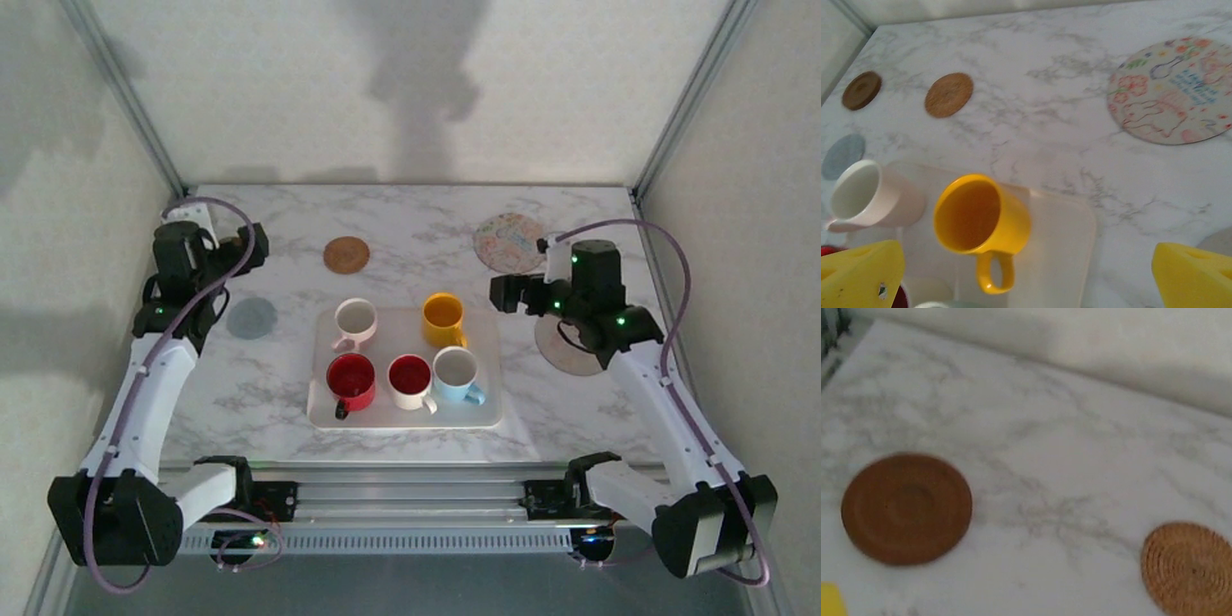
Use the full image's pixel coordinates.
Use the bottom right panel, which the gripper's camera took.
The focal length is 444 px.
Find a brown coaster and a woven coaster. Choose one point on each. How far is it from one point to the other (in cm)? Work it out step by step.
Brown coaster: pixel (907, 508), depth ≈ 38.5 cm
Woven coaster: pixel (1194, 575), depth ≈ 41.2 cm
Offset across the image ≈ 26.6 cm
Depth offset = 41.2 - 38.5 = 2.7 cm
Distance = sqrt(offset across the image^2 + depth offset^2) = sqrt(26.6^2 + 2.7^2) = 26.7 cm
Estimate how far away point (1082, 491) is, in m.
0.445
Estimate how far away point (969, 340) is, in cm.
53.9
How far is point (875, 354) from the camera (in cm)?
49.1
